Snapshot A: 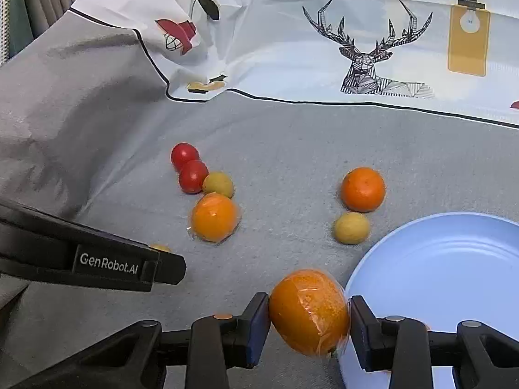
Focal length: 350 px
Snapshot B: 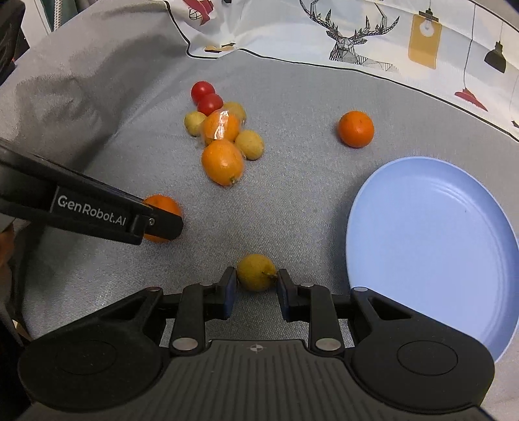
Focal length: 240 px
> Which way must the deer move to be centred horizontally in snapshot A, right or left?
left
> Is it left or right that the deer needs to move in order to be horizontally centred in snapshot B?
left
